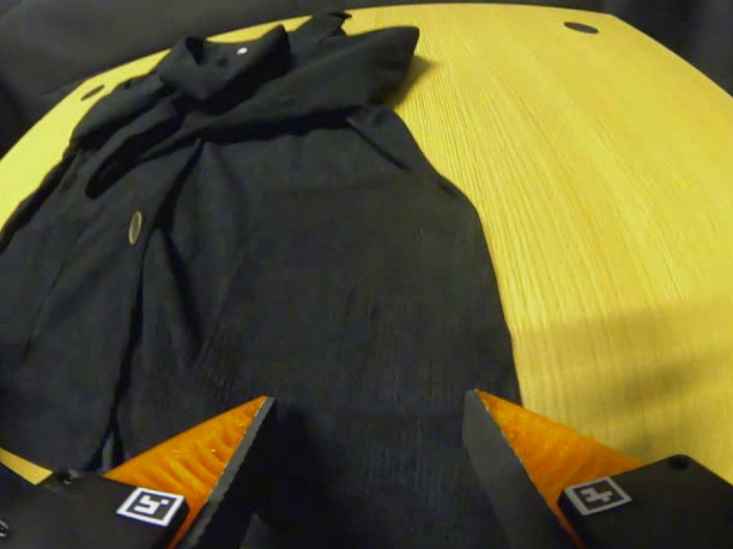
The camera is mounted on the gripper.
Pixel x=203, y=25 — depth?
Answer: ~0.602 m
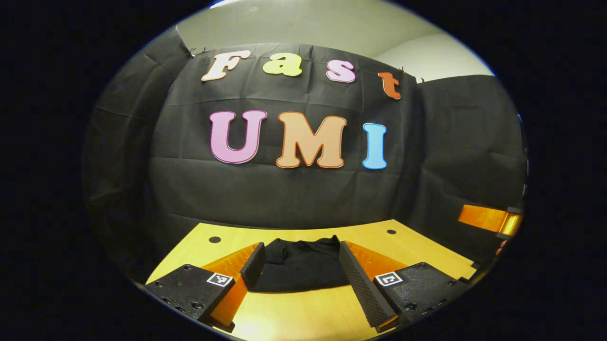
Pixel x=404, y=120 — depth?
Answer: ~0.758 m
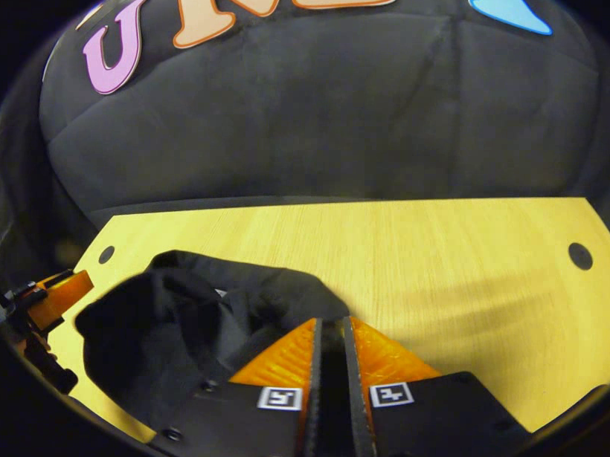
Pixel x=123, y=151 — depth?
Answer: ~0.423 m
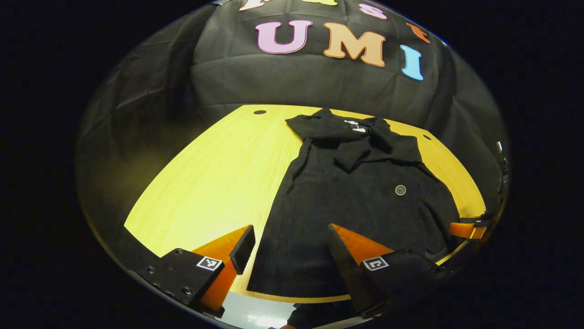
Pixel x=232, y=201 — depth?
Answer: ~0.199 m
